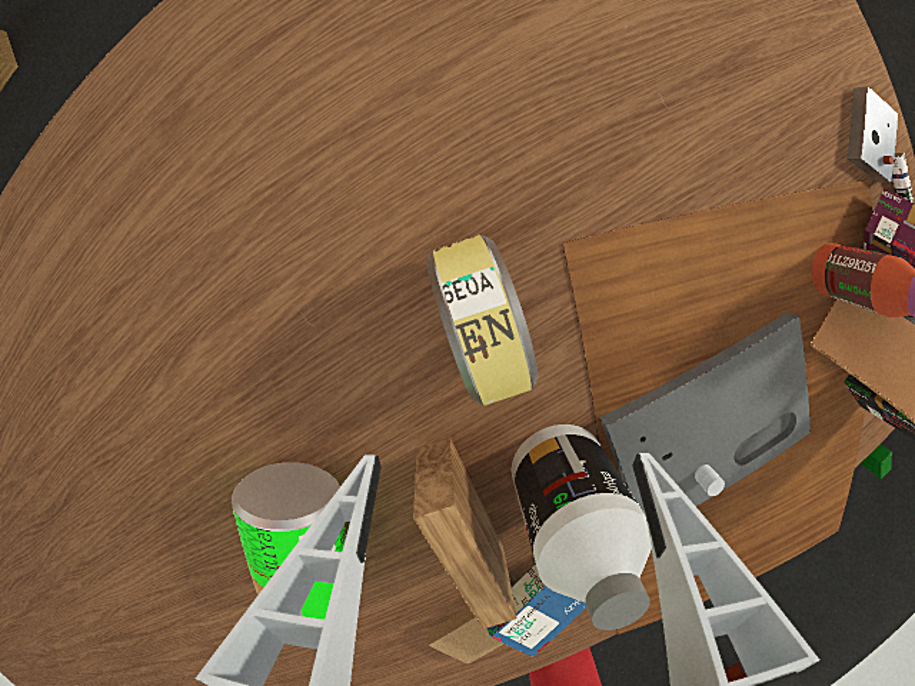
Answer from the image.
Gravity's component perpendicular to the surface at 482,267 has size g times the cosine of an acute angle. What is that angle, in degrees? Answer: 47°
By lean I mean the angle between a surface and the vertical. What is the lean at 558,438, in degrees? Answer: 1°
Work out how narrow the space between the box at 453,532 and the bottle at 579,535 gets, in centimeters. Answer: 2.8 centimetres
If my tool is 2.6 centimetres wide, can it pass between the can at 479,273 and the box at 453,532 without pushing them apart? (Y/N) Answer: Y
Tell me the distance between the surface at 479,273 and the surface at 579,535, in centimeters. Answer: 13.7 centimetres
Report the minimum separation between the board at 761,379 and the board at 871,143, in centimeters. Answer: 14.5 centimetres
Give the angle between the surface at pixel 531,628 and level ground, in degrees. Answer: 14°
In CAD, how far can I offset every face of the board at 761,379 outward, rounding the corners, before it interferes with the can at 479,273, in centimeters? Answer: 8.0 centimetres
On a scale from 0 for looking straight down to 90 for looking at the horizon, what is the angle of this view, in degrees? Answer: 17°
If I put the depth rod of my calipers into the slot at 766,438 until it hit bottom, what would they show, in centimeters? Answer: 0.8 centimetres
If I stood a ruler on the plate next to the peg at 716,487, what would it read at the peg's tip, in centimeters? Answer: 2.1 centimetres
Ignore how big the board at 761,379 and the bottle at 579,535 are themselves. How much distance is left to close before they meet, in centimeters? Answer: 0.7 centimetres
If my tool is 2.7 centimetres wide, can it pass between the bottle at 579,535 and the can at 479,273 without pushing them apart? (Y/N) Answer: Y
